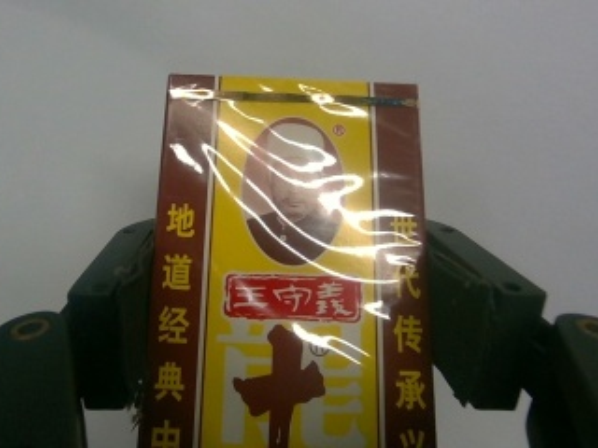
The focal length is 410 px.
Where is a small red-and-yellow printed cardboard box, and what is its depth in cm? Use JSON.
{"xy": [288, 336], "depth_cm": 8.1}
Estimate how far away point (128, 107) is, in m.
0.174
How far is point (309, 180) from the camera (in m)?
0.089
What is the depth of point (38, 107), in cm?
17.5
